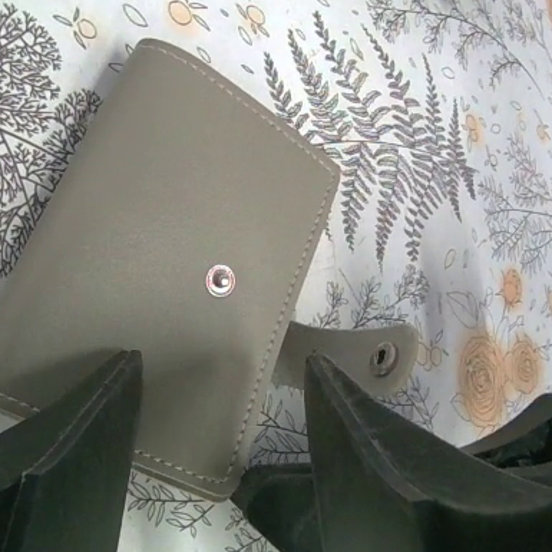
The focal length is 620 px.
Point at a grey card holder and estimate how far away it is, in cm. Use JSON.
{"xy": [159, 271], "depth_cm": 15.3}
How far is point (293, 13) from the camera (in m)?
0.226
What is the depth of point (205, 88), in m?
0.152
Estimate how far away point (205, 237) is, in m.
0.156
